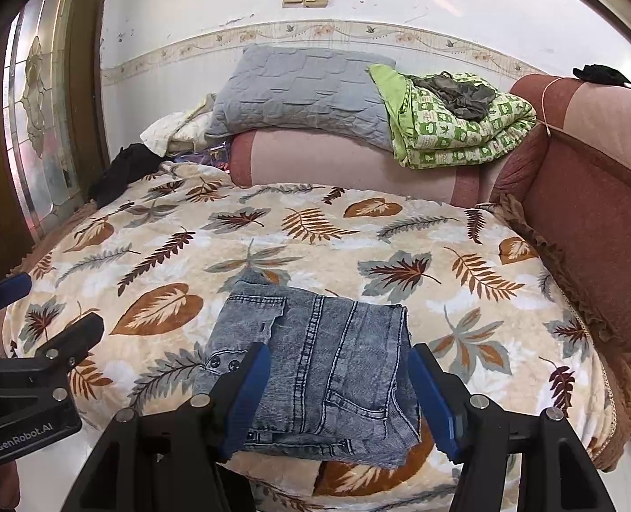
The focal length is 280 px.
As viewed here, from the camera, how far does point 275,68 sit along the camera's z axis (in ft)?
2.423

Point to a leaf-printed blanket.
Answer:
(153, 245)

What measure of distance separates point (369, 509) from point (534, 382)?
280mm

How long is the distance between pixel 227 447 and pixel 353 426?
0.195 m

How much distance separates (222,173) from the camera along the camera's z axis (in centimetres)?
83.7

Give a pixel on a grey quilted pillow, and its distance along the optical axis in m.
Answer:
(305,93), 0.699 m

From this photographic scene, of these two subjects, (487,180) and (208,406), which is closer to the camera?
(208,406)

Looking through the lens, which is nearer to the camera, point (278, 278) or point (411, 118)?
point (278, 278)

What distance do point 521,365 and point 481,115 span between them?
0.630 m

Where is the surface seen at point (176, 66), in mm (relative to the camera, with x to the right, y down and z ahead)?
(-629, -847, 887)

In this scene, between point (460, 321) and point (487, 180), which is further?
point (487, 180)

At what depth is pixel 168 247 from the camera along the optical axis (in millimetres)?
521

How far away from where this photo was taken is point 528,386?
0.836 feet

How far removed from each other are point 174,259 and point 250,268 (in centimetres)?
16.2

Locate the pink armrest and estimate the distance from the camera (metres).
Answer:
(355, 165), 0.758 metres

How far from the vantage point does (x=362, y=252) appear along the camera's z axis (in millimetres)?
514

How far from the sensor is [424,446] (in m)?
0.225

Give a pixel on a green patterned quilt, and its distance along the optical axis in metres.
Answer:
[457,124], 0.580 metres

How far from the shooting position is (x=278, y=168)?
80.3 cm

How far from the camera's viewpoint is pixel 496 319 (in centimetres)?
36.8

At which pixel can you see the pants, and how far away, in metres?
(327, 361), 0.269 metres

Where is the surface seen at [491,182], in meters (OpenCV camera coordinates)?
(0.540, -0.241, 0.704)
